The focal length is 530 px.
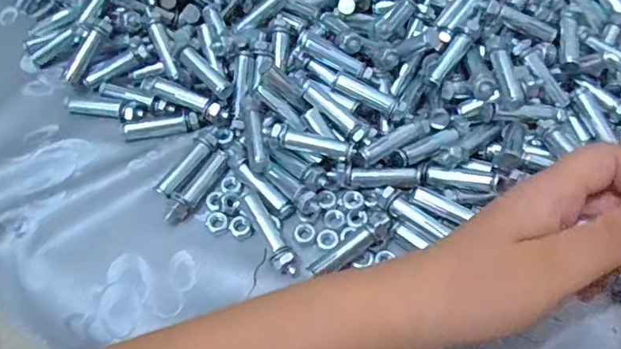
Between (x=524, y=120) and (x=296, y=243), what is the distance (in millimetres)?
162

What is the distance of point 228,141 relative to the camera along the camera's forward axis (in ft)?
1.14

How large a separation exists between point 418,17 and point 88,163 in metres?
0.24

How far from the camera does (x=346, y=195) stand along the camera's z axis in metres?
0.32

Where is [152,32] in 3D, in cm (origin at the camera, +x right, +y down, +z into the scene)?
(-10.8, -9.8, 36.9)

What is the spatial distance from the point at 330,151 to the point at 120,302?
0.487 ft

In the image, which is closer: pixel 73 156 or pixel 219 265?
pixel 219 265

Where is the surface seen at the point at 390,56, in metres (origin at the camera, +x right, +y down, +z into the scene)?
(0.052, -0.076, 0.345)

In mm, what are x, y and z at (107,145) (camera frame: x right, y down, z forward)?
(-132, -19, 350)

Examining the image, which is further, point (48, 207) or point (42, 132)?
point (42, 132)

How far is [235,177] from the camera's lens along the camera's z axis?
336 millimetres

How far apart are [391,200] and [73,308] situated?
0.623 ft

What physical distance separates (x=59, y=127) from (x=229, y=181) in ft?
0.41

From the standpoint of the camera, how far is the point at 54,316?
30.1 cm

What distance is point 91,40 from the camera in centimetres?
37.5

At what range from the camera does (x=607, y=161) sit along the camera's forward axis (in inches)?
8.62

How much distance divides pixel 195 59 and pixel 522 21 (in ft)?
0.73

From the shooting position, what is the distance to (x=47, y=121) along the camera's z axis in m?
0.36

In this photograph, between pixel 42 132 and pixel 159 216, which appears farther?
pixel 42 132

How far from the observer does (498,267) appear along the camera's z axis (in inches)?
8.06

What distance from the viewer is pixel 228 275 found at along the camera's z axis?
1.004ft
